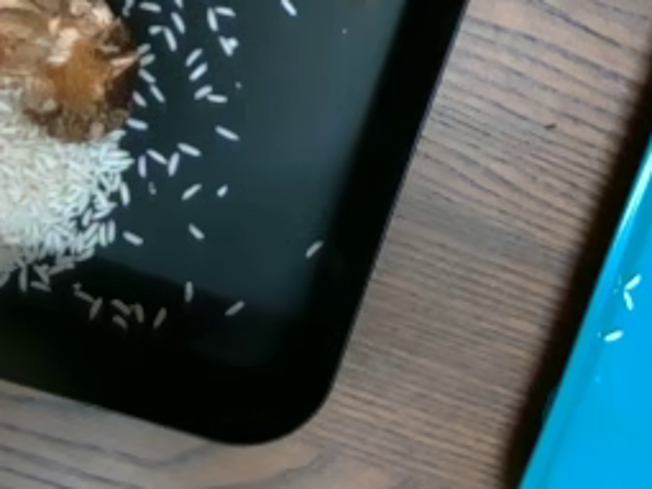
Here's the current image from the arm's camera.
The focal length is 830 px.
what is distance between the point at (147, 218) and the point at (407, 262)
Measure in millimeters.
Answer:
roughly 84 mm
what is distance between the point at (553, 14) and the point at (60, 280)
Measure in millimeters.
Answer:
roughly 175 mm
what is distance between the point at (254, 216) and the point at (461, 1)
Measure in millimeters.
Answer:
roughly 89 mm
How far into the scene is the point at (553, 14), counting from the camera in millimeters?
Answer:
roughly 256 mm
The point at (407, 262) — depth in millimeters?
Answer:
roughly 269 mm
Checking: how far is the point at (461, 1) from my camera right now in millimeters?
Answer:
roughly 231 mm
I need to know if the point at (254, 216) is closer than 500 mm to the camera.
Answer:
yes
